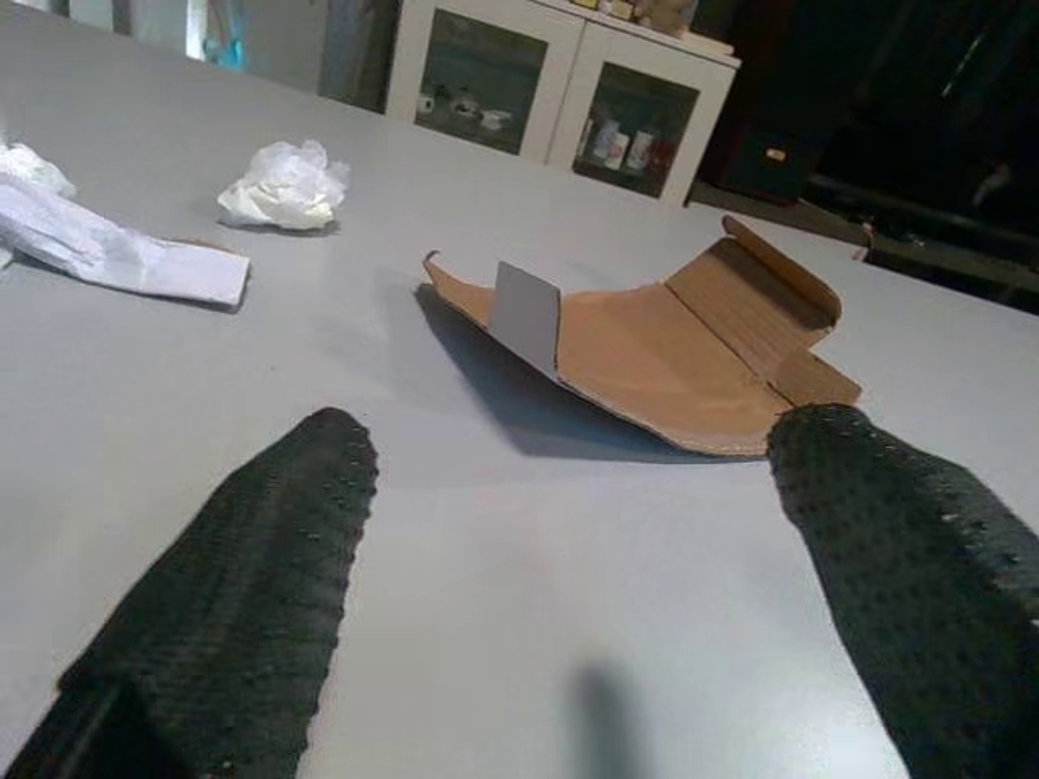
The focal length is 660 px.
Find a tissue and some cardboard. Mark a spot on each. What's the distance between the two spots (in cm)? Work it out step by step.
Tissue: pixel (289, 187), depth ~ 32.9 cm
Cardboard: pixel (698, 356), depth ~ 33.9 cm
Offset across the image ~ 22.5 cm
Depth offset = 33.9 - 32.9 = 1.0 cm
Total distance = sqrt(offset across the image**2 + depth offset**2) = sqrt(22.5**2 + 1.0**2) = 22.5 cm
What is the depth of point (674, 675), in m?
0.17
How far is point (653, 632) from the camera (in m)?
0.18
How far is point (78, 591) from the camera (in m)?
0.14
